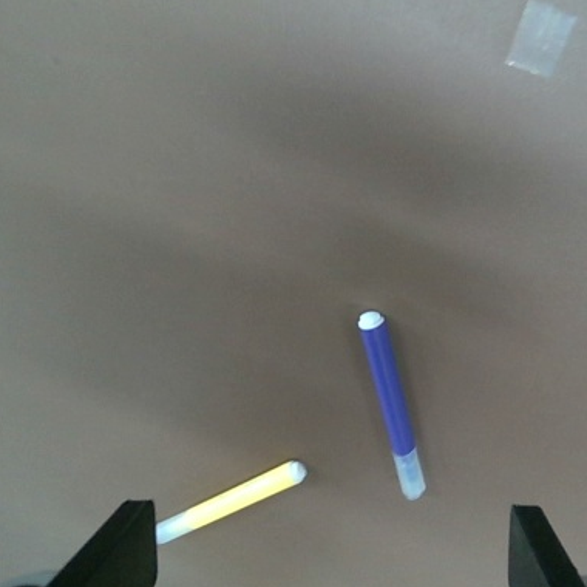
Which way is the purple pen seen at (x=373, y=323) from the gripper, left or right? right
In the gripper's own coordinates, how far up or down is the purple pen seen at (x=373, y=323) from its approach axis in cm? up by 2.6
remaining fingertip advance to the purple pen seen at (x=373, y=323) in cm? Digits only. 19.1
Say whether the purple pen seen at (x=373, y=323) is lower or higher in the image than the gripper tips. higher
